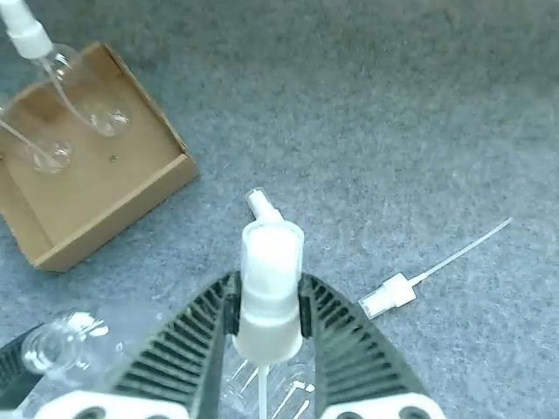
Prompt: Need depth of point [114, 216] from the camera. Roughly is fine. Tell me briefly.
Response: The distance between the lens and point [114, 216] is 333 millimeters.

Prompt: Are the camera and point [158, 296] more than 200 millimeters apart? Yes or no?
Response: yes

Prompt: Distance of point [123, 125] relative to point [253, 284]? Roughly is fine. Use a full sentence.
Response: The vector from point [253, 284] to point [123, 125] has a length of 317 millimeters.

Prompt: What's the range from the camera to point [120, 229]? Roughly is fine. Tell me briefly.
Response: Judging by eye, point [120, 229] is 356 millimeters from the camera.

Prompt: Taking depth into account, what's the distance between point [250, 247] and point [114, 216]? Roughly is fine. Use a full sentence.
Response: Point [114, 216] lies at a distance from point [250, 247] of about 247 millimeters.

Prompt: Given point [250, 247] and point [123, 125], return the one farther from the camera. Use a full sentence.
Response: Checking point [250, 247] against point [123, 125], the farther from the camera turns out to be point [123, 125].

